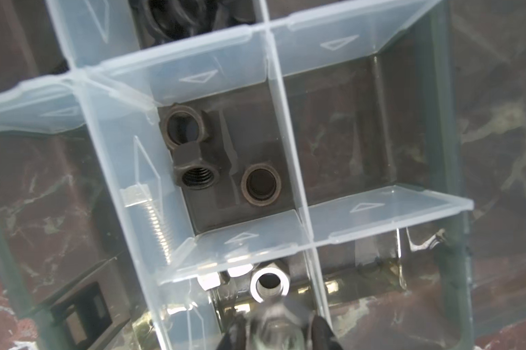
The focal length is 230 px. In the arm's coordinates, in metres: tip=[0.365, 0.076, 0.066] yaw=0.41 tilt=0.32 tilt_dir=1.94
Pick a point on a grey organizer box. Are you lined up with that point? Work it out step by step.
Grey organizer box: pixel (122, 80)
Spot straight below the gripper: (272, 273)
Error right in the image ~ -0.055 m
Error up in the image ~ 0.090 m
Image right, in the arm's axes = (cos(yaw), sin(yaw)) = (cos(0.41), sin(0.41)) = (0.917, 0.399)
Image up, in the arm's axes = (-sin(yaw), cos(yaw)) = (-0.399, 0.917)
Move = error right * image right + error up * image up = -0.055 * (0.917, 0.399) + 0.090 * (-0.399, 0.917) = (-0.086, 0.061) m
New position = tip + move = (0.365, 0.076) + (-0.086, 0.061) = (0.279, 0.137) m
Length of the move = sqrt((-0.086)**2 + 0.061**2) = 0.105 m
Lined up (within 0.02 m)? 0.105 >= 0.02, so no
